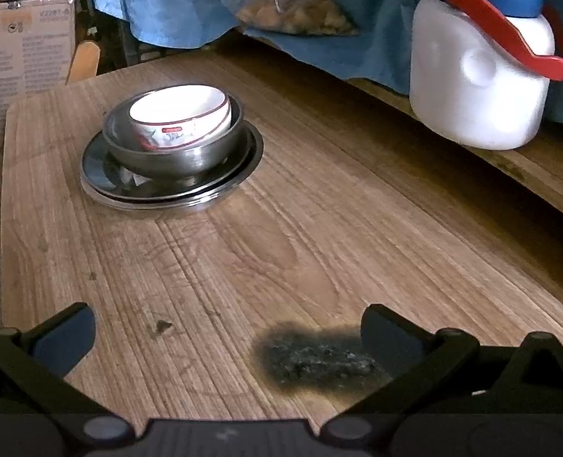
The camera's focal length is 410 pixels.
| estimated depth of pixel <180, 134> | 31 centimetres |
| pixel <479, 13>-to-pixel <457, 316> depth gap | 4 centimetres |
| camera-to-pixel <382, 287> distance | 27 centimetres |
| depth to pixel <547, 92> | 25 centimetres |
